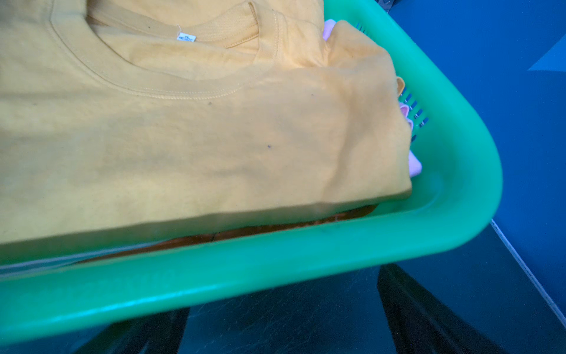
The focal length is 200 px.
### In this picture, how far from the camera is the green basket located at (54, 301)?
2.4 in

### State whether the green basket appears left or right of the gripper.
Left

